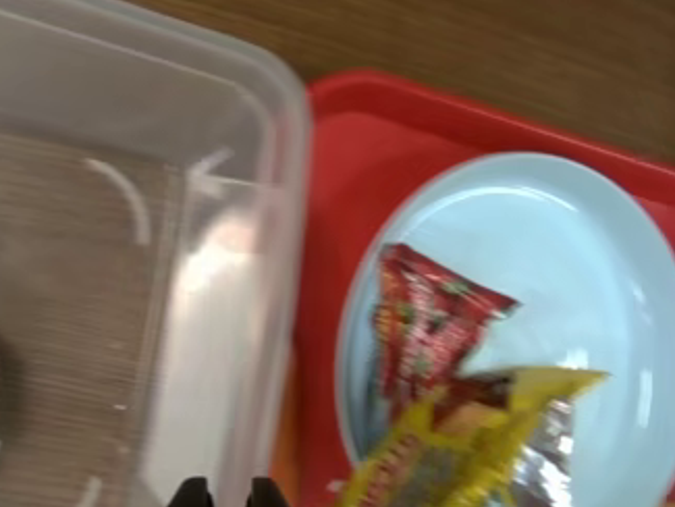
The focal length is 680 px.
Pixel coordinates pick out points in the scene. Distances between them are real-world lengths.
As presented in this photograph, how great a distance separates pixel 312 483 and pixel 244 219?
133 millimetres

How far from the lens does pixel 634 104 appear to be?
0.365m

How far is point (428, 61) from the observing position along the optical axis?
0.315 meters

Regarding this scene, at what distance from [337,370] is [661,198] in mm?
200

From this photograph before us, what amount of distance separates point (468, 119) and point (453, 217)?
42 millimetres

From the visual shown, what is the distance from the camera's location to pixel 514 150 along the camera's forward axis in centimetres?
32.1

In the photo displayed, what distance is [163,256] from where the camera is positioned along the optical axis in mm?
255

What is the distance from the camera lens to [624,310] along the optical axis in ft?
1.133

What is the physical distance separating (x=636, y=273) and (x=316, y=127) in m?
0.170

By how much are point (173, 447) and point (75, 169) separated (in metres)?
0.109

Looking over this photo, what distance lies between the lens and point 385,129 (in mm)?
300

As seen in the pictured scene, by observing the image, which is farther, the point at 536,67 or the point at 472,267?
the point at 536,67

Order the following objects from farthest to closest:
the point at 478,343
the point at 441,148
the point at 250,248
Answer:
the point at 441,148, the point at 478,343, the point at 250,248

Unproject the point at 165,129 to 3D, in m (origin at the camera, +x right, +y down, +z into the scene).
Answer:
(-0.059, -0.042, 0.225)

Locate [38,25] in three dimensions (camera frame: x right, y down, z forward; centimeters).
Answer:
(-7.5, -5.7, 16.1)

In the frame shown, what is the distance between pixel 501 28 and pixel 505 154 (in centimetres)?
7.3

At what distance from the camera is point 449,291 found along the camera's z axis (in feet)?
0.922

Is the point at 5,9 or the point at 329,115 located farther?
the point at 329,115

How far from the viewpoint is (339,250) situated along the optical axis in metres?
0.287

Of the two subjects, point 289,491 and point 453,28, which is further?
point 453,28

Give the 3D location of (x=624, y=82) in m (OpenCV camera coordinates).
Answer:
(0.141, -0.085, 0.362)

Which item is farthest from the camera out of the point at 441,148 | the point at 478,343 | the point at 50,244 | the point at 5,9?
the point at 441,148

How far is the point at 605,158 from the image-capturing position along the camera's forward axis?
333 mm
